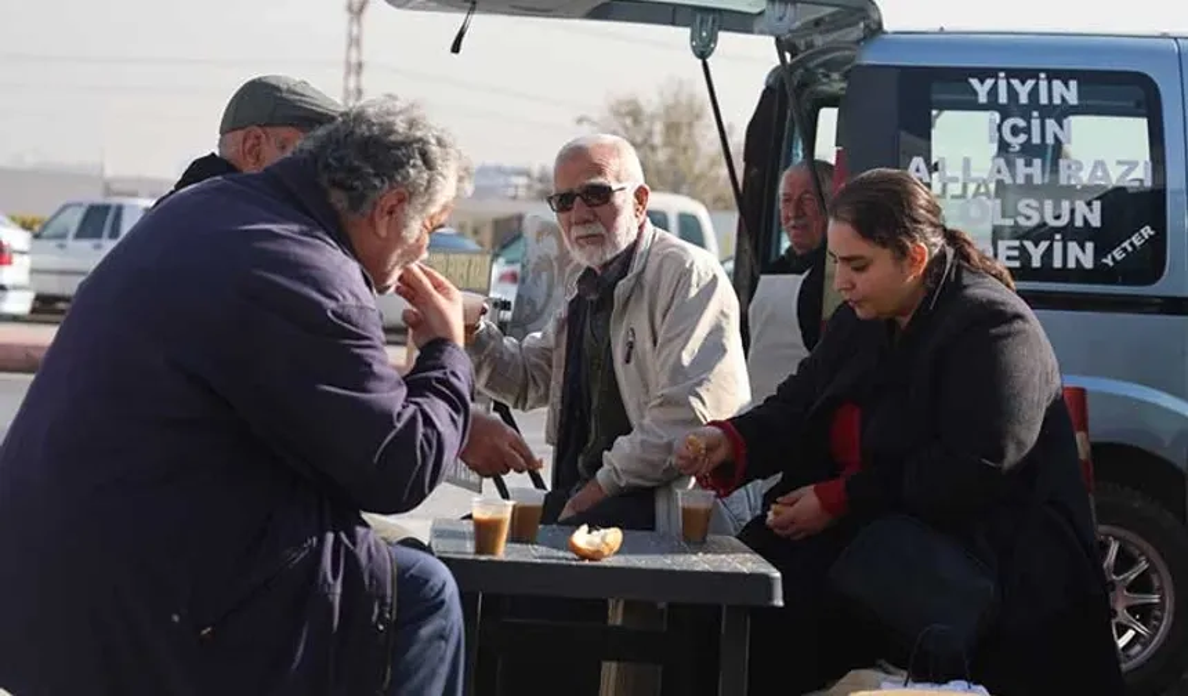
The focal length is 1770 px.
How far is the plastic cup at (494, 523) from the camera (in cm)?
329.7
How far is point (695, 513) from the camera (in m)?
3.594
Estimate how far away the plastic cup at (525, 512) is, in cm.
353.1
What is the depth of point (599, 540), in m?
3.301
